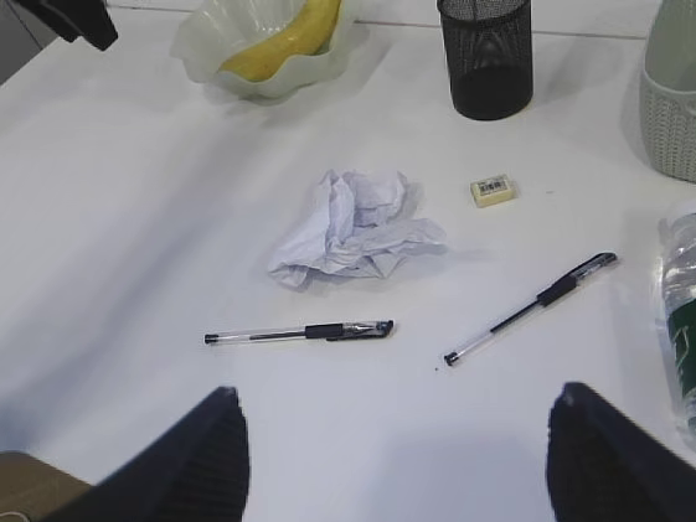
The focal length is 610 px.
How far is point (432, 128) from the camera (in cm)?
60.2
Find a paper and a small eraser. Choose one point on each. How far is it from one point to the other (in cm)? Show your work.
Paper: pixel (360, 232), depth ~ 47.6 cm
Small eraser: pixel (491, 191), depth ~ 51.7 cm
Offset in the image plane ~ 11.5 cm
Depth offset = 51.7 - 47.6 = 4.1 cm
Total distance = sqrt(offset in the image plane**2 + depth offset**2) = sqrt(11.5**2 + 4.1**2) = 12.2 cm
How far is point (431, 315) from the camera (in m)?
0.463
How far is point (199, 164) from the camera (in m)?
0.641
